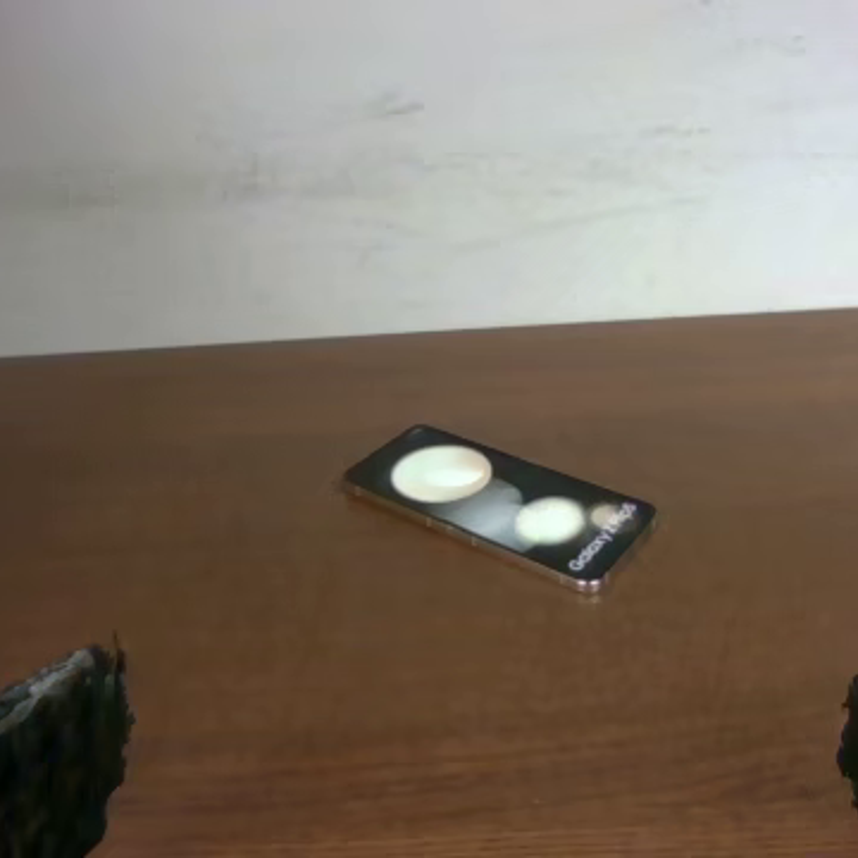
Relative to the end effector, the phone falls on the right.
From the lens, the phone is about 409 mm away.
